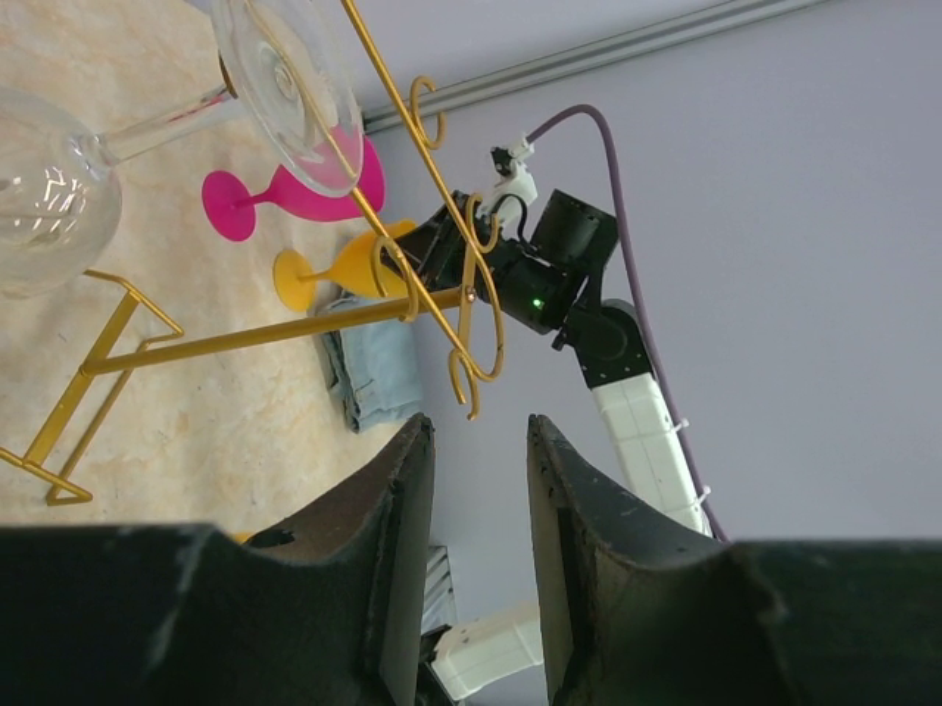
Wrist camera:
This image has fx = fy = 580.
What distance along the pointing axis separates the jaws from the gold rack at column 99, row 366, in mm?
159
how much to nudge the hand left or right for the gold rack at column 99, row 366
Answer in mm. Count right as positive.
-261
